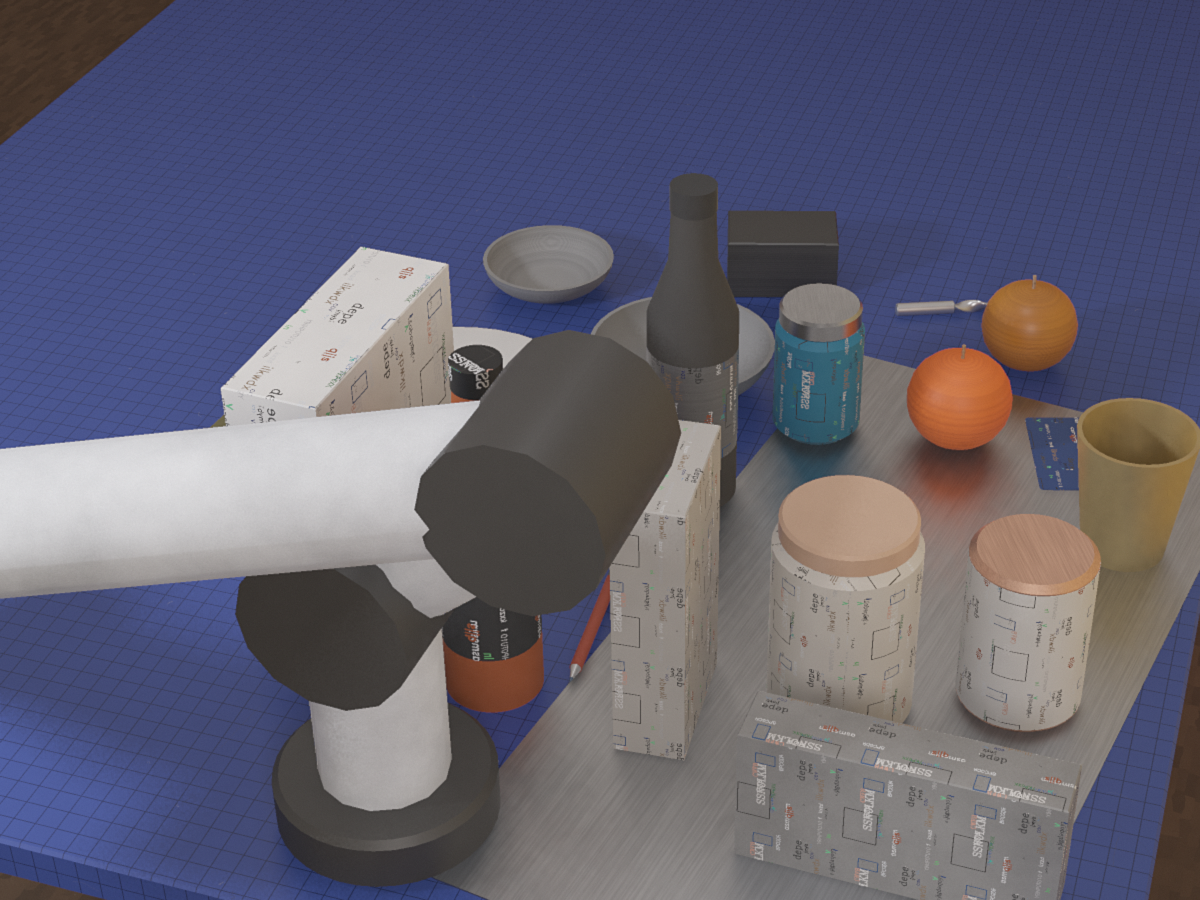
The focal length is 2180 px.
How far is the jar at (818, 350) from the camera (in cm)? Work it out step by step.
Real size ≈ 11.0 cm
Endpoints: (816, 444), (821, 284)
Size in the image = √((821 − 816)² + (444 − 284)²) = 160 px
Distance = focal length × real size / size in the image = 2180 × 11.0 / 160 = 149.9 cm
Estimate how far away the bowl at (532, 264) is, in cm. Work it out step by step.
Real size ≈ 9.9 cm
Endpoints: (484, 264), (611, 264)
Size in the image = 611 − 484 = 127 px
Distance = focal length × real size / size in the image = 2180 × 9.9 / 127 = 169.9 cm
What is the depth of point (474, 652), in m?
1.273
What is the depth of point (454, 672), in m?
1.293
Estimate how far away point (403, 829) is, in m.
1.169
